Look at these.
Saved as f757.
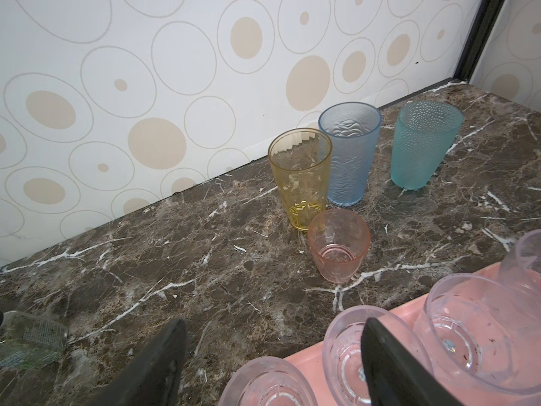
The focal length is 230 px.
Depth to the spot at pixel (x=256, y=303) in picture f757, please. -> 32.4 centimeters.
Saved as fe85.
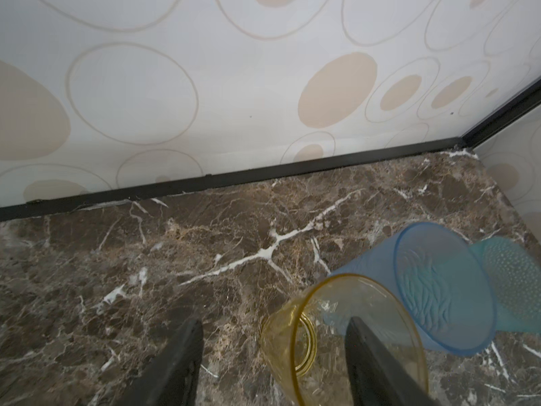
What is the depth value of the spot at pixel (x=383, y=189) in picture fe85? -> 36.9 centimeters.
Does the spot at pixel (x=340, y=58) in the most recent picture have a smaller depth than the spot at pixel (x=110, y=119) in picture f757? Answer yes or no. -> Yes.
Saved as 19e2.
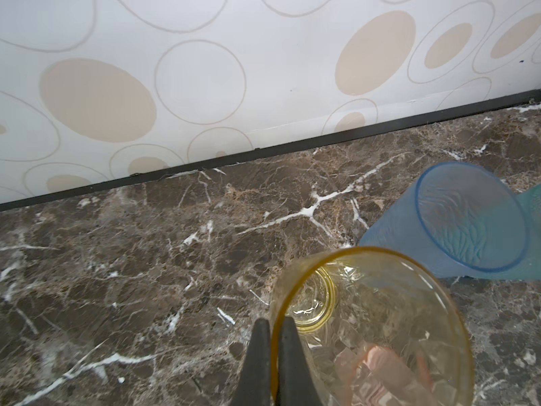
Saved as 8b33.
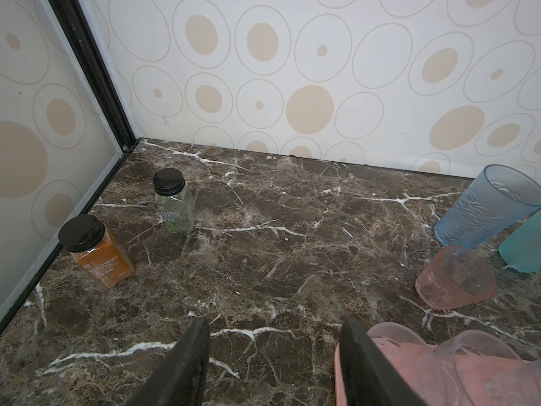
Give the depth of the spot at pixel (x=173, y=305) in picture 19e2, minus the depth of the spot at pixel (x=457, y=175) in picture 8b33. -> -32.1 centimeters.
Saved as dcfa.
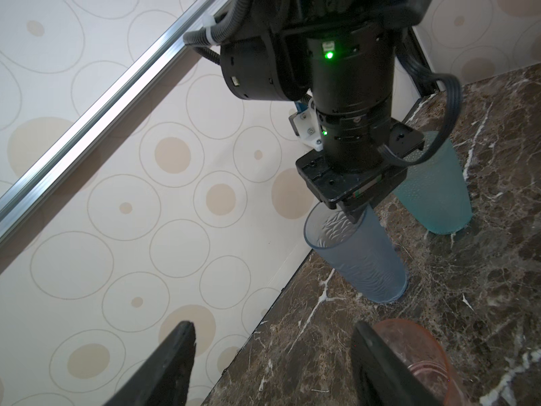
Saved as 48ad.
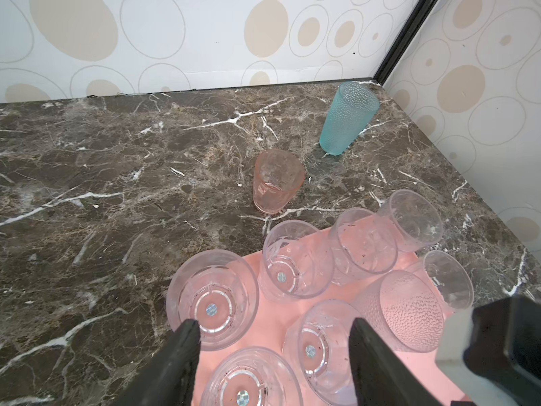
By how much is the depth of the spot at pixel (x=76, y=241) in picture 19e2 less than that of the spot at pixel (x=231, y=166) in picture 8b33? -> 22.0 centimeters.
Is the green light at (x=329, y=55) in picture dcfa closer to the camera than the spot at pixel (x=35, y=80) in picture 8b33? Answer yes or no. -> Yes.
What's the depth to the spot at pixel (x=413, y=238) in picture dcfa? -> 33.3 centimeters.
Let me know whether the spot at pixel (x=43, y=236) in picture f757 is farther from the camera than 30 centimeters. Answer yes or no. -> Yes.
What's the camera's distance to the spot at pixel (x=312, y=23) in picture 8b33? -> 39.4 centimeters.
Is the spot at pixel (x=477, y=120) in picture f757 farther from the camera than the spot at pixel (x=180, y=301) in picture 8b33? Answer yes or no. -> Yes.
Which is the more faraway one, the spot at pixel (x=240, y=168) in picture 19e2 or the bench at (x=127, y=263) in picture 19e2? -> The spot at pixel (x=240, y=168) in picture 19e2.
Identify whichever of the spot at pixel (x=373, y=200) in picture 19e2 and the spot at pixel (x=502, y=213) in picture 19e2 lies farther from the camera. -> The spot at pixel (x=373, y=200) in picture 19e2.
